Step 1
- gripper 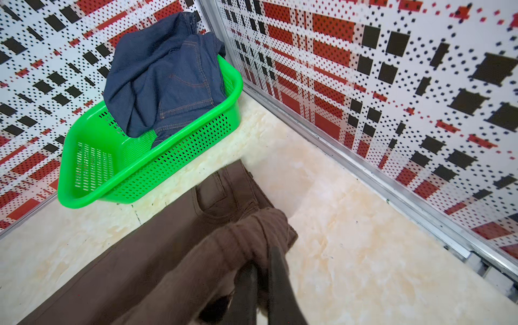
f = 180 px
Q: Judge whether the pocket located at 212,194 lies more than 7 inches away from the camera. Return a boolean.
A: True
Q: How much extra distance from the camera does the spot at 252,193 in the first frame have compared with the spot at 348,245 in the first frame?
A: 2.3 inches.
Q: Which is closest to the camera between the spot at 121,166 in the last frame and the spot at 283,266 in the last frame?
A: The spot at 283,266 in the last frame.
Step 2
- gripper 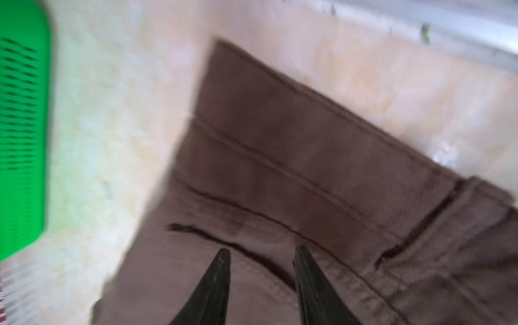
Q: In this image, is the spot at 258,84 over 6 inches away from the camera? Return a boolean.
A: False
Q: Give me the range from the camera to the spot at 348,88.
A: 4.0 inches.
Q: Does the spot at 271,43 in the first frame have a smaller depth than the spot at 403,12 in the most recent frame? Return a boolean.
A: False
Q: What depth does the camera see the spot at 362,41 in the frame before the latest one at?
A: 9.0 inches.
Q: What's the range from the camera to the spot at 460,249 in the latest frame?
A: 3.7 inches.
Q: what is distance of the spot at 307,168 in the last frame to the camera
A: 4.6 inches.
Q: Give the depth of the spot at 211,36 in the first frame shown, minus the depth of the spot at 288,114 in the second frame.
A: 11.7 inches.
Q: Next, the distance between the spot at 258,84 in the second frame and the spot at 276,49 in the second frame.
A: 0.9 inches.
